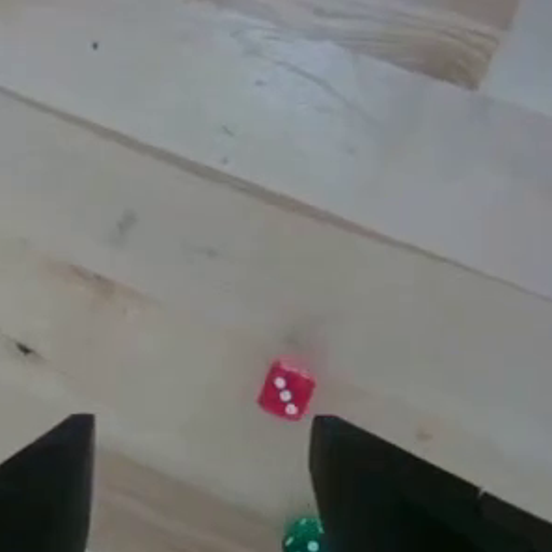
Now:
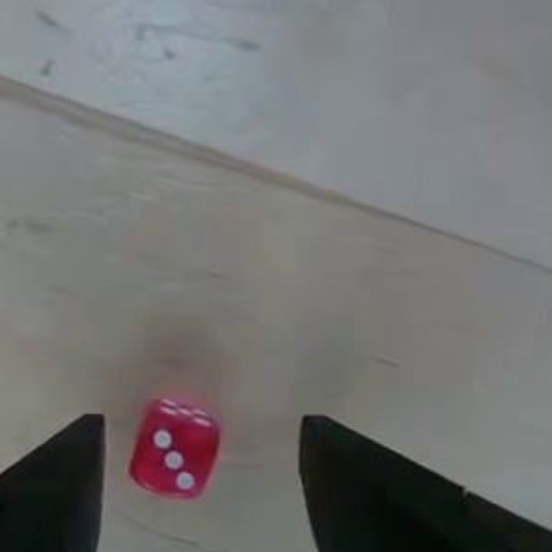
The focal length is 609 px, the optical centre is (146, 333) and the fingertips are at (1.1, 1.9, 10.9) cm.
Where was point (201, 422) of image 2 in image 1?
[304, 376]
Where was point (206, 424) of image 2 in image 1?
[307, 377]
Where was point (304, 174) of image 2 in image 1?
[384, 230]
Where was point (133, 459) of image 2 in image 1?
[260, 393]
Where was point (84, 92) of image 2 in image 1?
[248, 174]
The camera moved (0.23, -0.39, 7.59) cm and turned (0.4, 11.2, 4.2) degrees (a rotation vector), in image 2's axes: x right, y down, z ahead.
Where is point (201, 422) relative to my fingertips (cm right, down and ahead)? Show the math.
Same point in image 1: (304, 376)
Lens distortion: small
With the camera's turn undone = (304, 376) rotated by (-0.4, -11.2, -4.2) degrees = (184, 372)
Parallax in y = 372 - 422 = -50 px
Pixels from centre = 372 - 333 = 39 px
Depth = (focal length · move down - pixels from centre · move ahead) / parallax = (609 · (-0.39) - 39 · 7.59) / (-50) = (-237.51 - 296.01) / (-50) = -533.52 / (-50) = 10.7 cm
Right of the camera = (x - centre x) · depth / focal length = (201 - 146) · 10.7 / 609 = 1.0 cm
Down from the camera = (y - centre y) · depth / focal length = (422 - 333) · 10.7 / 609 = 1.6 cm
Offset = (right, down, depth) - fingertips = (1.0, 1.6, 10.7) - (1.1, 1.9, 10.9) = (-0.1, -0.3, -0.2) cm
Between the fingers? yes
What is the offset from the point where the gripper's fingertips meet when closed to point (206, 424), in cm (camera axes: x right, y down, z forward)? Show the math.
Same point in image 1: (307, 377)
Lens distortion: small
With the camera's turn undone = (307, 377) rotated by (-0.4, -11.2, -4.2) degrees = (187, 373)
Parallax in y = 373 - 424 = -51 px
Pixels from centre = 373 - 333 = 40 px
Depth = (focal length · move down - pixels from centre · move ahead) / parallax = (609 · (-0.39) - 40 · 7.59) / (-51) = (-237.51 - 303.6) / (-51) = -541.11 / (-51) = 10.6 cm
Right of the camera = (x - centre x) · depth / focal length = (206 - 146) · 10.6 / 609 = 1.0 cm
Down from the camera = (y - centre y) · depth / focal length = (424 - 333) · 10.6 / 609 = 1.6 cm
Offset = (right, down, depth) - fingertips = (1.0, 1.6, 10.6) - (1.1, 1.9, 10.9) = (-0.1, -0.3, -0.3) cm
Between the fingers? yes
